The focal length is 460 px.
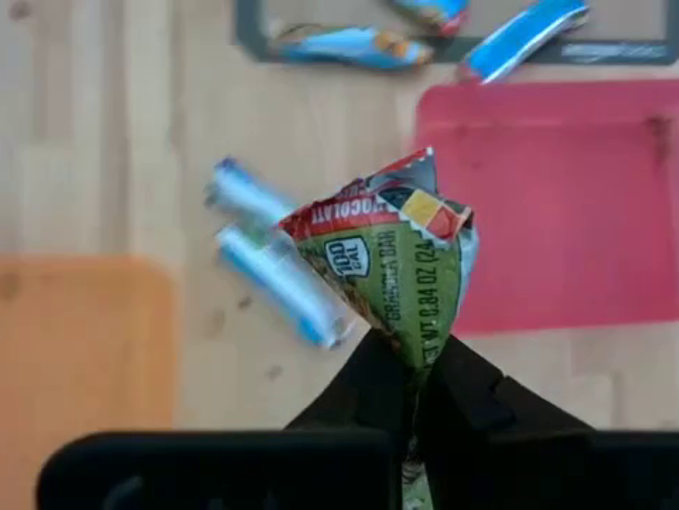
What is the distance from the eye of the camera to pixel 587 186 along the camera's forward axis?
0.40m

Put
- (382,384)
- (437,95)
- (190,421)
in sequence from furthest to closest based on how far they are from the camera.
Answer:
(190,421)
(437,95)
(382,384)

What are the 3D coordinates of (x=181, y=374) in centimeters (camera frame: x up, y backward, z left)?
(-10.1, -39.0, 13.2)

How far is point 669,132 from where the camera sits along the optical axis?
0.40 meters

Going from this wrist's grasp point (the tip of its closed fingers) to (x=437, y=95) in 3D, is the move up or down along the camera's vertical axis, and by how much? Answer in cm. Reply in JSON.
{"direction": "up", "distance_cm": 14.4}

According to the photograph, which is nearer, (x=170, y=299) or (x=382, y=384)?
(x=382, y=384)

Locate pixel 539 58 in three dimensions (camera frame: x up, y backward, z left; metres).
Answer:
(0.178, -0.407, -0.182)

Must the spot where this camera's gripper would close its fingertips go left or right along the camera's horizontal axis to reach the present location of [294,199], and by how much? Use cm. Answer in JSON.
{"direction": "left", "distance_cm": 5.4}

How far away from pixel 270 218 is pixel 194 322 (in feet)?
0.36

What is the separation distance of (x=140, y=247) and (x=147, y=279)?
29 millimetres

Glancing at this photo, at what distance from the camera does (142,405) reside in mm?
387

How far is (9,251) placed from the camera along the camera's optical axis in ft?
1.30

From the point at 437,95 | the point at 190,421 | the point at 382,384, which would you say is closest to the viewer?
the point at 382,384

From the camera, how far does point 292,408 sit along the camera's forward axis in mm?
388

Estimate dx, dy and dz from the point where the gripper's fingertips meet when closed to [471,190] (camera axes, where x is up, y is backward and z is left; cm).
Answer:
(7.6, -29.1, -10.1)

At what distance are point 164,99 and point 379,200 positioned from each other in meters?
0.38

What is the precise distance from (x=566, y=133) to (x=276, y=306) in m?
0.30

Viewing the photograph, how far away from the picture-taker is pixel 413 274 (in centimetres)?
8.0

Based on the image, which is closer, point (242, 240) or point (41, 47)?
point (242, 240)

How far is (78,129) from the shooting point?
0.40 m

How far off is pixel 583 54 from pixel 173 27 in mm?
370

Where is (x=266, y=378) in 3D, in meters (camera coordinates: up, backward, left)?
(-0.105, -0.390, 0.061)

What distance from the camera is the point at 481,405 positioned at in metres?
0.06

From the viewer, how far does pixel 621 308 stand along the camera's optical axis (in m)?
0.39

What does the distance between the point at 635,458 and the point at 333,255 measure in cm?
5.9

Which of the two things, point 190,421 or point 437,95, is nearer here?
point 437,95

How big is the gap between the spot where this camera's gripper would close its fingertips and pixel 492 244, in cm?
31.3
